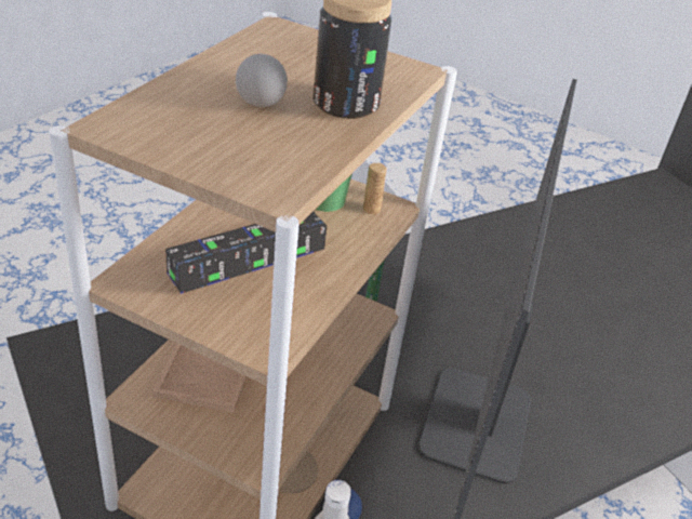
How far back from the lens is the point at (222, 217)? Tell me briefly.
About 105.7 cm from the camera.
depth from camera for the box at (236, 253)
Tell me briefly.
94.1 cm, roughly.
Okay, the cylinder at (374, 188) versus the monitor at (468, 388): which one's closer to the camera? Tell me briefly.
The cylinder is nearer.
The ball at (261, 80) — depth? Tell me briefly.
I'd estimate 83.4 cm.
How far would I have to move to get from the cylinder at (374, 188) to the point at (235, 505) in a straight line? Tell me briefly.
Best guess: 52.8 cm.
